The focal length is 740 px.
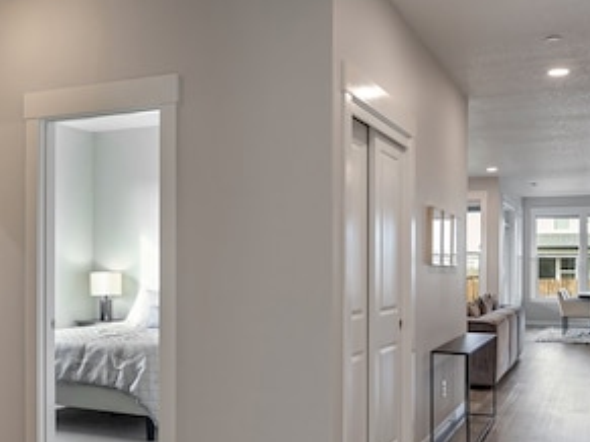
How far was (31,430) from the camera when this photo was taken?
3.67 metres

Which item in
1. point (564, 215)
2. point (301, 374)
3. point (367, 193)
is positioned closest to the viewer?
point (301, 374)

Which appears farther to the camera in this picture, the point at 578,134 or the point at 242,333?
the point at 578,134

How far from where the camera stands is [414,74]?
4.80 m

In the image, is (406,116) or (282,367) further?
(406,116)

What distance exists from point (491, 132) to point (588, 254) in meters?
8.20

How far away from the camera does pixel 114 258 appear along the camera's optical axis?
25.2 ft

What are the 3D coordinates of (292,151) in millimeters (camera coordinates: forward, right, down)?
(3290, -18, -301)

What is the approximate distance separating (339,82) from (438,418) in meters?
2.98

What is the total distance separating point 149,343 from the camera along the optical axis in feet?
16.5

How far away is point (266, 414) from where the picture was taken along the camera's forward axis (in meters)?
3.26

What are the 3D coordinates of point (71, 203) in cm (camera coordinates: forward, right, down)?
(749, -232, -18)

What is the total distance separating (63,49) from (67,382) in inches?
95.4

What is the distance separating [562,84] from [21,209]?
175 inches

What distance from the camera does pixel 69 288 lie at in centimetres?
734

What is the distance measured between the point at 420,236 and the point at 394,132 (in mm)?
934

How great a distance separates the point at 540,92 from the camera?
6529mm

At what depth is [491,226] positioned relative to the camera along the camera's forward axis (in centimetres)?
1245

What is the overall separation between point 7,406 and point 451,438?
10.5 feet

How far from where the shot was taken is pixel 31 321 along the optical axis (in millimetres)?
3675

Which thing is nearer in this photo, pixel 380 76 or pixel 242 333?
pixel 242 333

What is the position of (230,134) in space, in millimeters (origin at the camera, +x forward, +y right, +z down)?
(3413, -306, -391)

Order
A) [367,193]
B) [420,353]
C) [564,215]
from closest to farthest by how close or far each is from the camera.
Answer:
[367,193] → [420,353] → [564,215]
